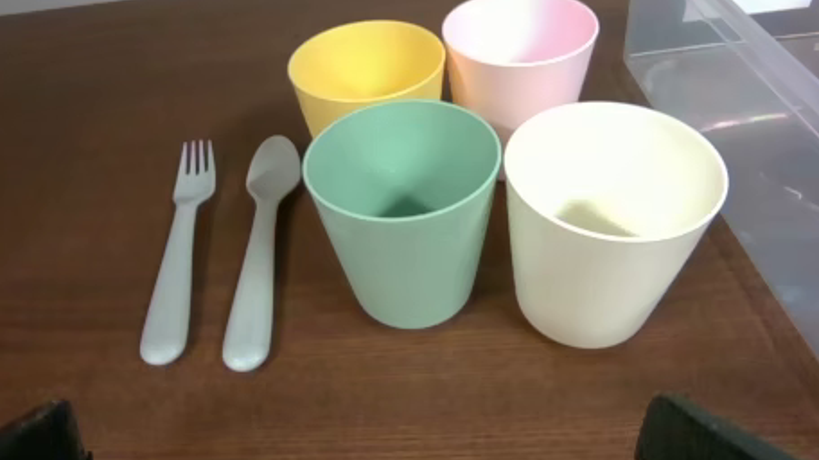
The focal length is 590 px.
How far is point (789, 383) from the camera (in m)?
0.233
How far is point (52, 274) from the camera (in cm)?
32.9
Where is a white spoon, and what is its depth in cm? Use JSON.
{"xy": [277, 169], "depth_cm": 35.7}
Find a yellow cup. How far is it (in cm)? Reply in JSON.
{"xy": [369, 61], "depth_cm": 31.9}
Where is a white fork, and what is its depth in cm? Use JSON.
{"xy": [164, 327], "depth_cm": 28.5}
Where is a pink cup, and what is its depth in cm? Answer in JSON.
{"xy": [519, 33], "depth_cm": 32.1}
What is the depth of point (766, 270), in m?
0.265
